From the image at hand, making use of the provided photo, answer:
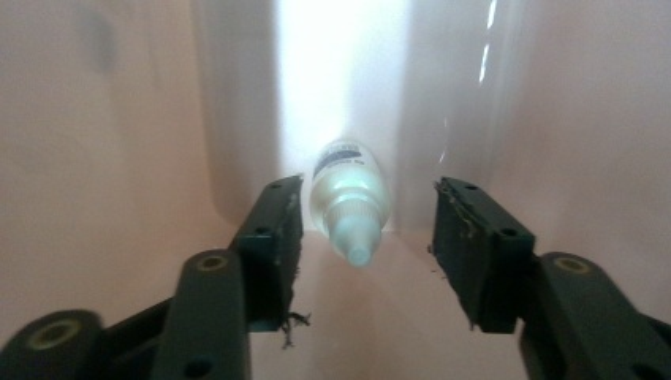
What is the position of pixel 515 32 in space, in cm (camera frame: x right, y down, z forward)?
(7.9, -6.9, 14.9)

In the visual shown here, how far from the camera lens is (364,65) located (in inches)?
6.13

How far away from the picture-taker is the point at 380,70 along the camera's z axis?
157 millimetres

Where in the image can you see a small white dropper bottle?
(348, 197)

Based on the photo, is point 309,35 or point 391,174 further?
point 391,174

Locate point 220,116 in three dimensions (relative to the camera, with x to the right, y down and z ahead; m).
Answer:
(-0.055, -0.035, 0.164)

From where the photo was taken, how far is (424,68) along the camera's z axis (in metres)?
0.156

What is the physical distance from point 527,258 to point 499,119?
0.111 m

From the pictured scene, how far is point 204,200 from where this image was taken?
17.4 cm

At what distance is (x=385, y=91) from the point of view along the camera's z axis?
0.160 meters

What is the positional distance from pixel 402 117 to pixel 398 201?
1.72 inches

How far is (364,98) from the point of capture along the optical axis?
162 millimetres

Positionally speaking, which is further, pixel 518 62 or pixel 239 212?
pixel 239 212

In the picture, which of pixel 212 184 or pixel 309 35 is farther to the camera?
pixel 212 184

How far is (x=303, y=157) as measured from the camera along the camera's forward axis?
0.172m

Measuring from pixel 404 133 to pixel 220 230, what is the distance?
10.7 centimetres

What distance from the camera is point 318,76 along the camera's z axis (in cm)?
15.8

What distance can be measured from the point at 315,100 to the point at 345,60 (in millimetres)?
22
